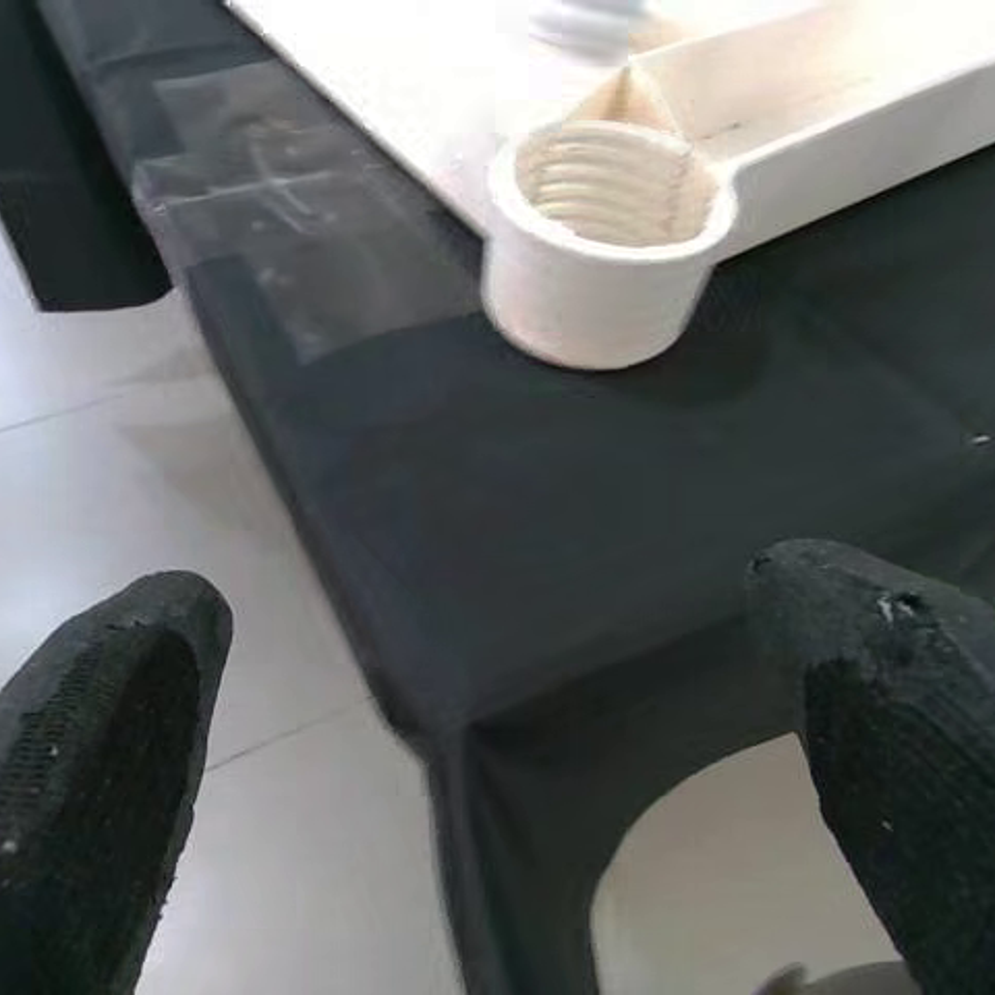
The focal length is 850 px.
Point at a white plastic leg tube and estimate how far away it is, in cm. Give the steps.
Location: (629, 260)
Opposite edges: (490, 238), (711, 252)
Span in pixels = sqrt((711 - 490)**2 + (252 - 238)**2) = 221 px
True span ~ 5.5 cm
Depth = focal length * true span / span in pixels = 850 * 5.5 / 221 = 21.2 cm
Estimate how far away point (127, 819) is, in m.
0.07
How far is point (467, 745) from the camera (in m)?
0.17
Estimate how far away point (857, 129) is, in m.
0.24
